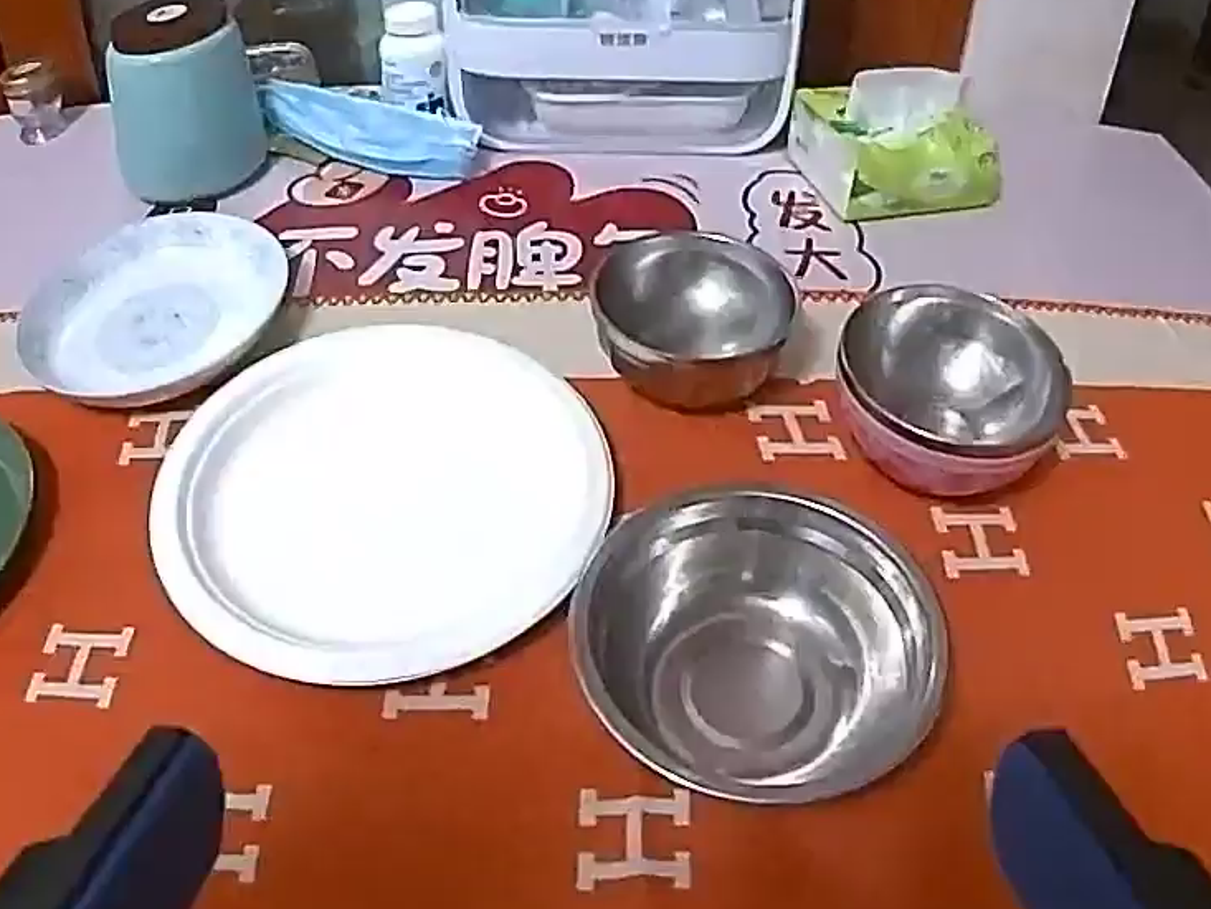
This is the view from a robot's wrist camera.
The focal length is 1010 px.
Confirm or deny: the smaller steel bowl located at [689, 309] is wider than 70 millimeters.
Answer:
Yes.
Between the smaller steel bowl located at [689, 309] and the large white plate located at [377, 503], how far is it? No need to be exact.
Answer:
Best guess: 199 millimeters.
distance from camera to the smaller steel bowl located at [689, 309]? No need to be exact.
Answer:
The camera is 552 millimeters from the smaller steel bowl located at [689, 309].
